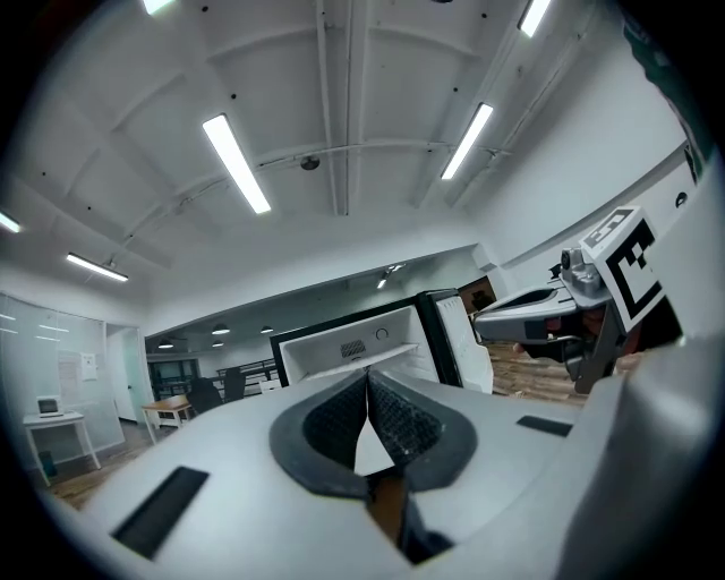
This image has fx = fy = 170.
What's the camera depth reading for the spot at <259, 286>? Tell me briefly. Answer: I'd say 2.65 m.
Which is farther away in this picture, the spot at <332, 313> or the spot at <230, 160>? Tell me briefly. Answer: The spot at <332, 313>, I'd say.
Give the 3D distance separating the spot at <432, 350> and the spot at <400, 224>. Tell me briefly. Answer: ~3.20 m
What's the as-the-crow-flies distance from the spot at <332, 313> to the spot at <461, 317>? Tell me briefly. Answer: It's about 3.66 m.
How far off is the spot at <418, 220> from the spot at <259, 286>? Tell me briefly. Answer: 3.28 m or so.
